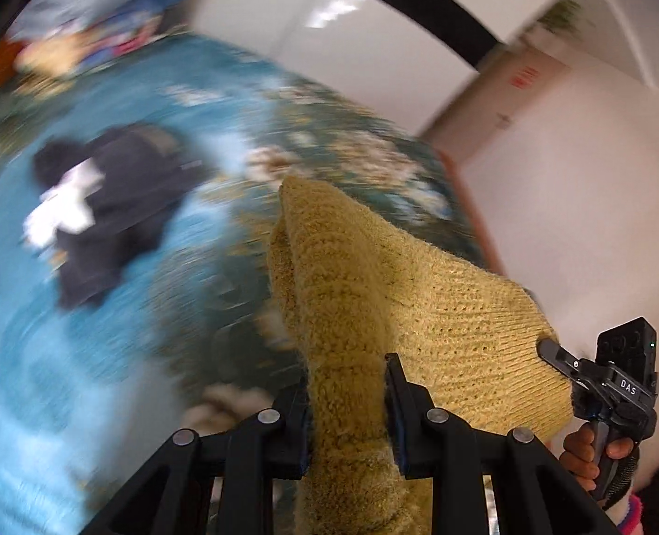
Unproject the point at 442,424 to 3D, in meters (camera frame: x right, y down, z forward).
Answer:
(0.032, 0.044, 0.068)

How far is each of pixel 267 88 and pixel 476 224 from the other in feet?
3.266

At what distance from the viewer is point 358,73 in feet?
4.432

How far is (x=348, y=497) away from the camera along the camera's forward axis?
0.236 feet

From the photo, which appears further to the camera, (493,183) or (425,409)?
(493,183)

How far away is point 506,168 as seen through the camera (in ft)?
6.811

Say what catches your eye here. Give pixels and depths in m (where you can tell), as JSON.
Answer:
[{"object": "teal floral carpet", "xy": [65, 331]}, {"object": "mustard knit sweater", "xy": [344, 294], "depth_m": 0.113}]

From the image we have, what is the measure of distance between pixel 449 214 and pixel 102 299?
1057 mm

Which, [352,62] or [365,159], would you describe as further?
[352,62]

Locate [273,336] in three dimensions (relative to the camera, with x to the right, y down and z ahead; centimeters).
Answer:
(-8.2, 9.9, 40.6)

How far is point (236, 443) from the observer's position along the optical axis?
0.209 feet

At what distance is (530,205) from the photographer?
182.5 centimetres

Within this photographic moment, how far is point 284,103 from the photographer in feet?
2.847

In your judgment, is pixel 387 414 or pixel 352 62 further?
pixel 352 62

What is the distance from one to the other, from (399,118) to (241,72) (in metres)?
1.041

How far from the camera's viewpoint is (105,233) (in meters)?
0.279

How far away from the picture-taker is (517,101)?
2.006 meters

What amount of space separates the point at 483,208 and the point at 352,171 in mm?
1956
